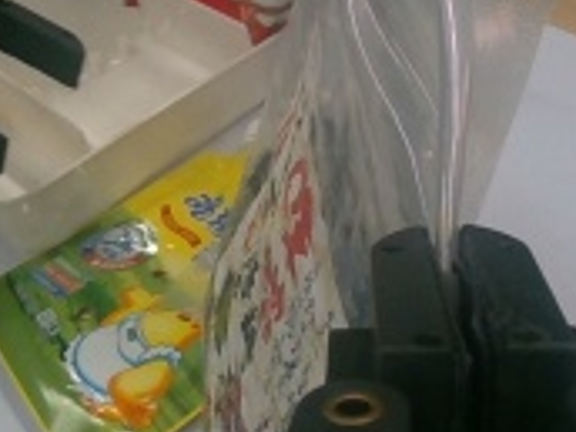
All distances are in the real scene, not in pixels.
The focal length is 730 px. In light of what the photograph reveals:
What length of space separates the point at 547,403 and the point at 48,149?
444mm

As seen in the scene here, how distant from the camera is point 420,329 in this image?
0.079m

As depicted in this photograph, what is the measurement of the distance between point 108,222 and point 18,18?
0.136 meters

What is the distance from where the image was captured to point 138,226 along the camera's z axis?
1.392 ft

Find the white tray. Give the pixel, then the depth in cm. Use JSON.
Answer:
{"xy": [112, 98], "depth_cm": 52.9}

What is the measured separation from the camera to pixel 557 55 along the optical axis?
0.499 meters

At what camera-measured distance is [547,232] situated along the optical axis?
1.301 feet

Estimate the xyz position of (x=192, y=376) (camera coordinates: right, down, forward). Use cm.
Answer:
(-4.4, 7.6, 35.3)

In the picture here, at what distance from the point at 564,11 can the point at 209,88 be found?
0.987 ft

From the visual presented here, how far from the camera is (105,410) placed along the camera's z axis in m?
0.347

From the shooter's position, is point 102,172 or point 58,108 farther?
point 58,108

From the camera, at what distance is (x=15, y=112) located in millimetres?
488

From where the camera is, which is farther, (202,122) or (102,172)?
(202,122)

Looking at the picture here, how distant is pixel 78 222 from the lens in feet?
1.412

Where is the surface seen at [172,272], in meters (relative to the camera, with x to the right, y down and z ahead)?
(-0.060, 0.030, 0.398)

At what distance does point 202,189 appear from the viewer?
44.1 cm

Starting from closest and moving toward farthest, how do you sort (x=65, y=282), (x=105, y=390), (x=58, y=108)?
(x=105, y=390) < (x=65, y=282) < (x=58, y=108)
